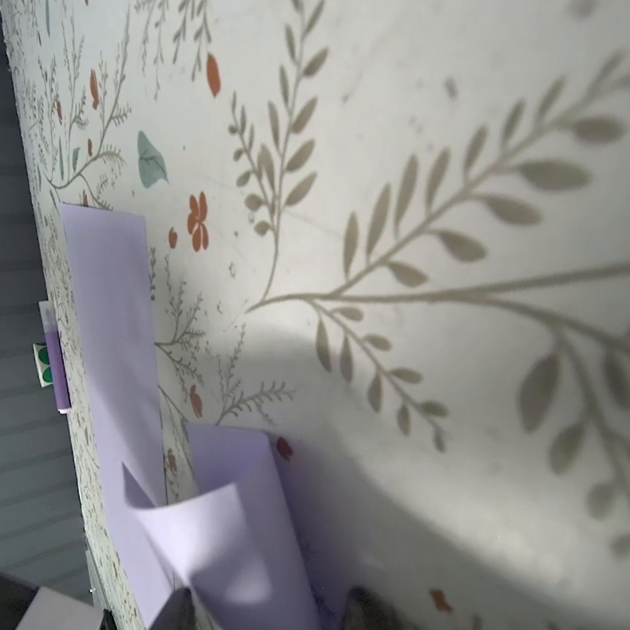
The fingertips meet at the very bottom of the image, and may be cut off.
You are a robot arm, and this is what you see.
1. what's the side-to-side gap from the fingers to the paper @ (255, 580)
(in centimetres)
Left 0.5 cm
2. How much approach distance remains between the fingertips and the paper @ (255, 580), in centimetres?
1.2 cm
